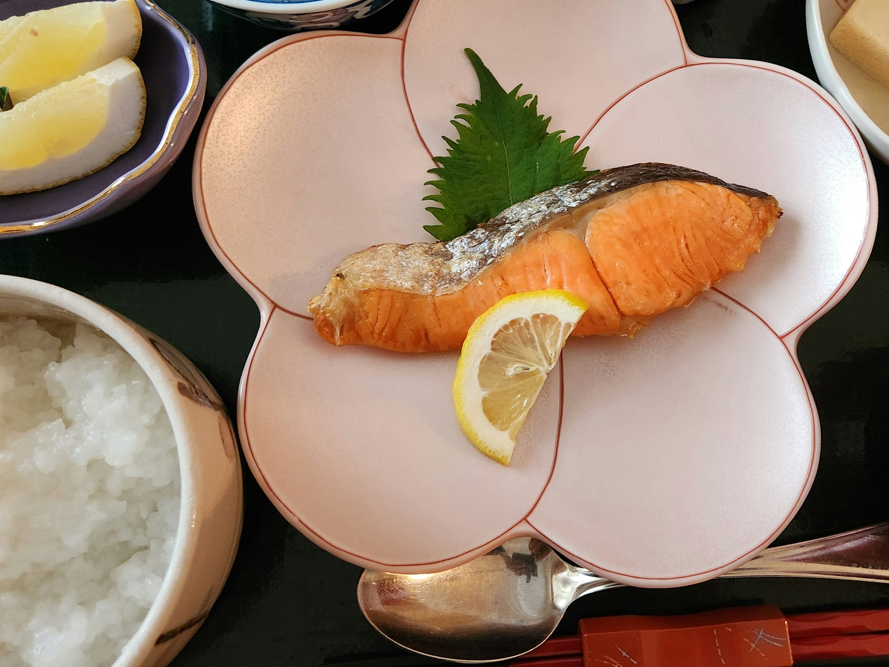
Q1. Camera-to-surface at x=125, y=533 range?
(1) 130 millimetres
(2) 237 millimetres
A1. 2

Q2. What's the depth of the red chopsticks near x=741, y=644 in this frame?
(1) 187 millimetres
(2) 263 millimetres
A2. 2

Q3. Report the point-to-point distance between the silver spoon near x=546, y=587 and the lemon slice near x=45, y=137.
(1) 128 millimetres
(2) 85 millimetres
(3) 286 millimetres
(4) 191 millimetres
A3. 4

